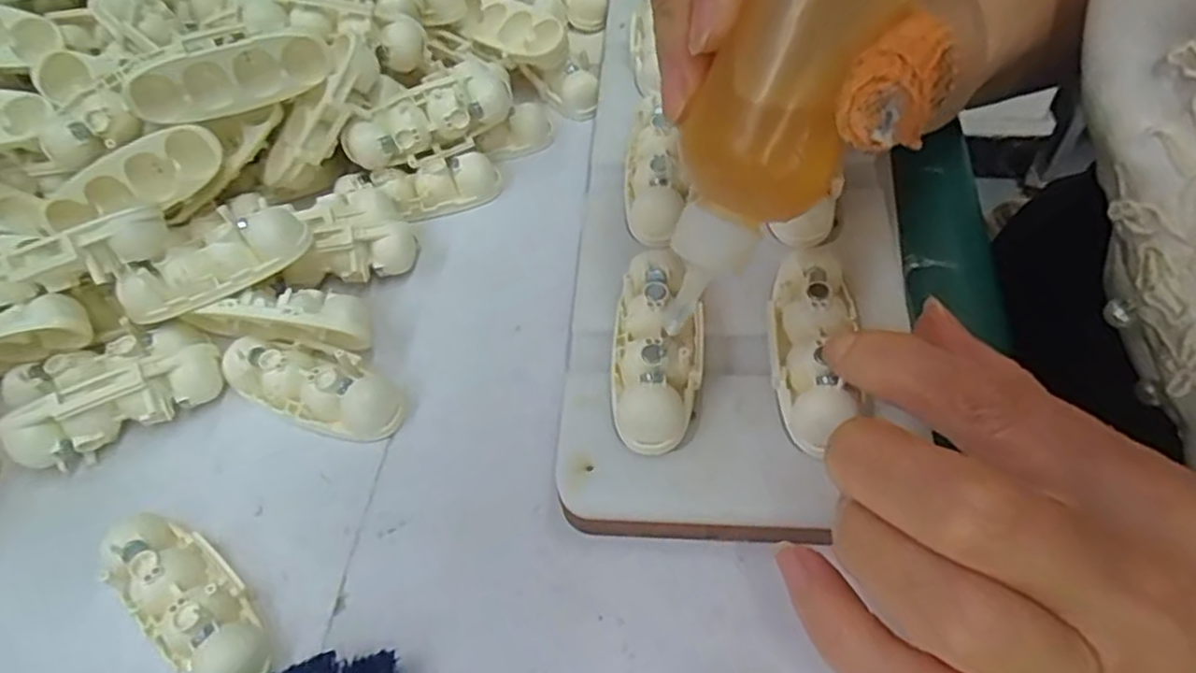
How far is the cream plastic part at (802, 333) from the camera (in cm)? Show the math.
Edge pixels: (798, 250), (820, 458)
True size ≈ 5.7 cm
Size in pixels = √((820 − 798)² + (458 − 250)²) = 209 px
Focal length ≈ 750 px
Depth = focal length × true size ÷ size in pixels = 750 × 5.7 ÷ 209 = 20.5 cm
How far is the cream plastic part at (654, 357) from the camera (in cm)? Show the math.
Edge pixels: (657, 249), (657, 455)
True size ≈ 5.9 cm
Size in pixels = 455 − 249 = 206 px
Depth = focal length × true size ÷ size in pixels = 750 × 5.9 ÷ 206 = 21.5 cm
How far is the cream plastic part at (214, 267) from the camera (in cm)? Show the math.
Edge pixels: (125, 314), (297, 215)
True size ≈ 6.3 cm
Size in pixels = √((297 − 125)² + (314 − 215)²) = 198 px
Depth = focal length × true size ÷ size in pixels = 750 × 6.3 ÷ 198 = 23.9 cm
